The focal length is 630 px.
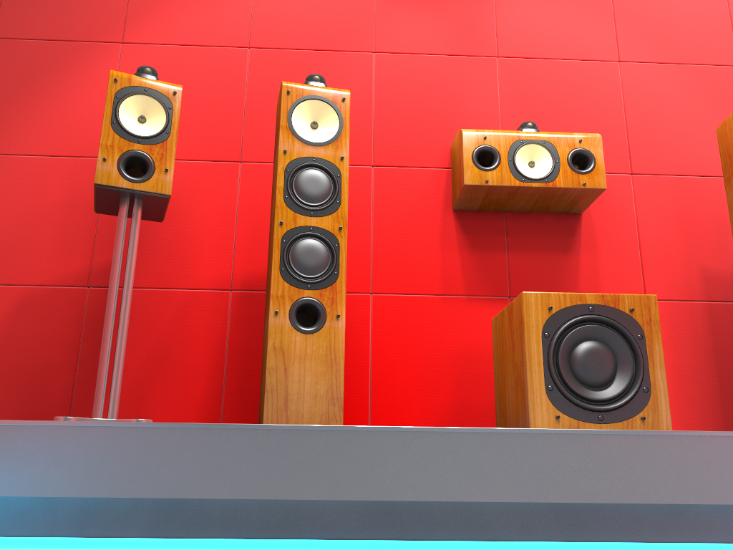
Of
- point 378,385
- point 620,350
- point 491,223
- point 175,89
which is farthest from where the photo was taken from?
point 491,223

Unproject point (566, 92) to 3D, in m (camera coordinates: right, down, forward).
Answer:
(0.80, -0.73, 2.54)

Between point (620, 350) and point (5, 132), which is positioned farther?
point (5, 132)

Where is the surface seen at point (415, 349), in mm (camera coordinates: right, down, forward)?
(172, 260, 2226)

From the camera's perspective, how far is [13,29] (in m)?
2.51

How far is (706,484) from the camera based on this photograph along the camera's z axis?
1374mm

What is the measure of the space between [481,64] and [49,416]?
2058 mm

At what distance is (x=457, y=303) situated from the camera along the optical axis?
89.7 inches

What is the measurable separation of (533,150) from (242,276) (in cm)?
112

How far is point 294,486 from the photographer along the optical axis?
134cm

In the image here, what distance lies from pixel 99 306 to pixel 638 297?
5.71 feet

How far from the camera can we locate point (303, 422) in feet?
5.27

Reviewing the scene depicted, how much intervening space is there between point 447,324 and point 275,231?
0.81 meters

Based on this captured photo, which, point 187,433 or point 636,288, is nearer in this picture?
point 187,433

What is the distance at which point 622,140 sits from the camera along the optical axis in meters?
2.49

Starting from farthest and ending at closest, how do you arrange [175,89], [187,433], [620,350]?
[175,89] > [620,350] > [187,433]

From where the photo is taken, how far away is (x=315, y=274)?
67.6 inches

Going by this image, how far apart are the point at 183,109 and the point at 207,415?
1.16m

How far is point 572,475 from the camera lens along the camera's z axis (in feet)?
4.48

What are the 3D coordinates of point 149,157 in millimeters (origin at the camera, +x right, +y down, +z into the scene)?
(-615, -331, 1797)

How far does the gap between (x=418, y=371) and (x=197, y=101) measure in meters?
1.33

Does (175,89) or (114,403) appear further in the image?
(175,89)

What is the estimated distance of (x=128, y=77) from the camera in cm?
184
